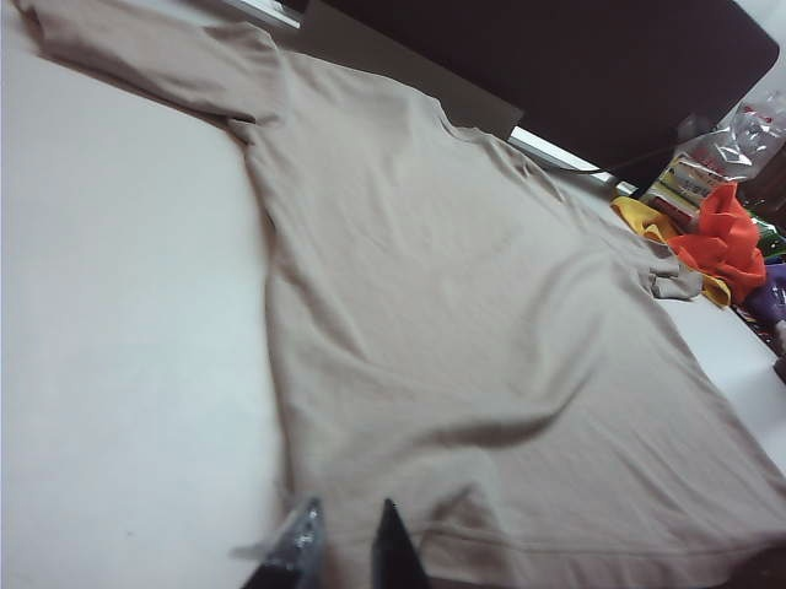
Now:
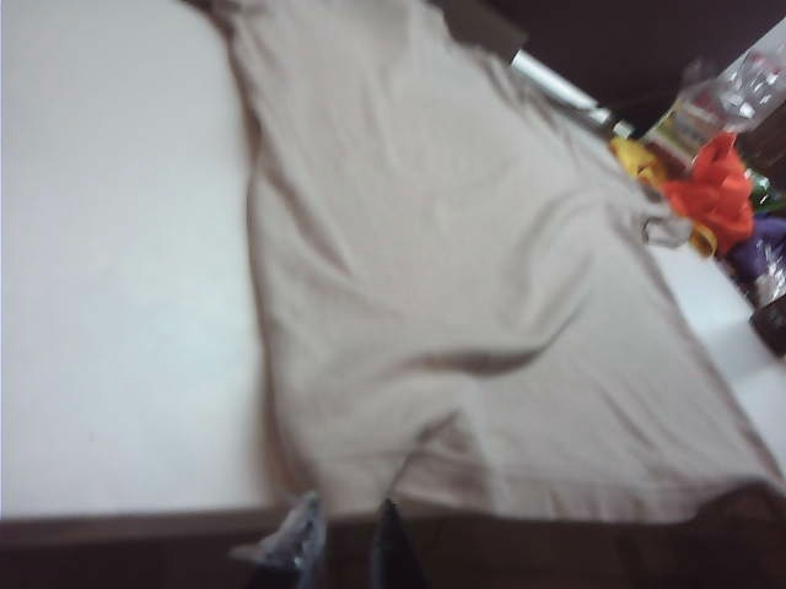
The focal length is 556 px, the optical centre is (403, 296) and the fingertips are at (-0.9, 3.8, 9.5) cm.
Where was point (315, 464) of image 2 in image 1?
[333, 548]
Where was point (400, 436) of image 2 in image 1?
[415, 514]
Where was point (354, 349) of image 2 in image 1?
[367, 430]
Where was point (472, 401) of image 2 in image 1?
[485, 475]
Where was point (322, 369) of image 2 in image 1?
[338, 453]
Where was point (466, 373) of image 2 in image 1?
[478, 446]
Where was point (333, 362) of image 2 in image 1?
[348, 445]
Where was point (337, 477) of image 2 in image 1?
[354, 560]
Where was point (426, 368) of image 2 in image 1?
[438, 444]
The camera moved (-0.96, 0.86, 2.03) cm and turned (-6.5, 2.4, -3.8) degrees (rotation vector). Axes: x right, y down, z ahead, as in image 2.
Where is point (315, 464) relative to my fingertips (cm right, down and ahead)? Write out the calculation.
Match in image 1: (333, 548)
Lens distortion: small
Without the rotation = (333, 548) rotated by (6.5, -2.4, 3.8) degrees = (299, 471)
Parallax in x = 299 - 315 = -16 px
Pixels from centre = 299 - 403 = -104 px
Depth = (focal length · move right - pixels from centre · move ahead) / parallax = (556 · (-0.96) - (-104) · 2.03) / (-16) = (-533.76 - (-211.12)) / (-16) = -322.64 / (-16) = 20.2 cm
Right of the camera = (x - centre x) · depth / focal length = (315 - 403) · 20.2 / 556 = -3.2 cm
Down from the camera = (y - centre y) · depth / focal length = (464 - 296) · 20.2 / 556 = 6.1 cm
Offset = (right, down, depth) - fingertips = (-3.2, 6.1, 20.2) - (-0.9, 3.8, 9.5) = (-2.3, 2.3, 10.7) cm
If I closed now, would that point be between the fingertips? no
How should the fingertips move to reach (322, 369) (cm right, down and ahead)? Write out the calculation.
Match in image 1: (338, 453)
Lens distortion: small
Without the rotation = (338, 453) rotated by (6.5, -2.4, 3.8) degrees = (308, 382)
Parallax in x = 308 - 322 = -14 px
Pixels from centre = 308 - 403 = -95 px
Depth = (focal length · move right - pixels from centre · move ahead) / parallax = (556 · (-0.96) - (-95) · 2.03) / (-14) = (-533.76 - (-192.85)) / (-14) = -340.91 / (-14) = 24.4 cm
Right of the camera = (x - centre x) · depth / focal length = (322 - 403) · 24.4 / 556 = -3.6 cm
Down from the camera = (y - centre y) · depth / focal length = (369 - 296) · 24.4 / 556 = 3.2 cm
Offset = (right, down, depth) - fingertips = (-3.6, 3.2, 24.4) - (-0.9, 3.8, 9.5) = (-2.7, -0.6, 14.9) cm
If I closed now, would that point be between the fingertips? no
